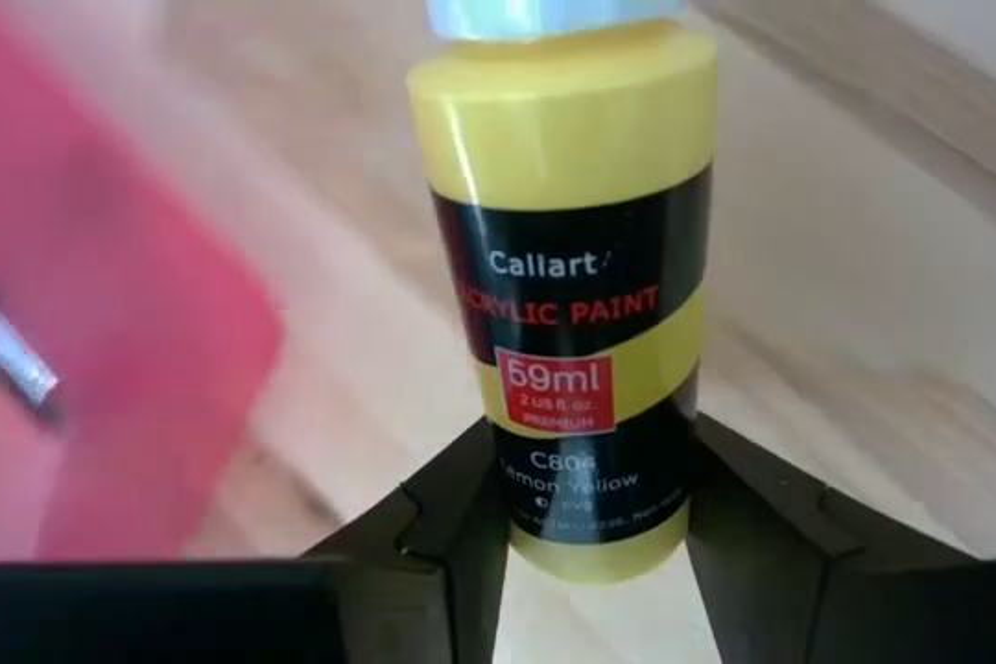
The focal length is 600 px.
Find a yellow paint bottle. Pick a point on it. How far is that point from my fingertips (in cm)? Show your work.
Where the fingertips would meet: pixel (599, 442), depth: about 11.0 cm
Yellow paint bottle: pixel (563, 98), depth: about 5.4 cm
Ahead = object depth - fingertip depth = 5.4 - 11.0 = -5.6 cm
Right of the fingertips: about -0.8 cm
Down from the fingertips: about -4.1 cm
Straight-line distance = sqrt(ahead^2 + right^2 + down^2) = sqrt((-5.6)^2 + (-0.8)^2 + (-4.1)^2) = 7.0 cm
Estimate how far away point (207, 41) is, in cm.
16.8
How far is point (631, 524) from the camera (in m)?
0.082
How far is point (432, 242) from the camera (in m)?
0.153
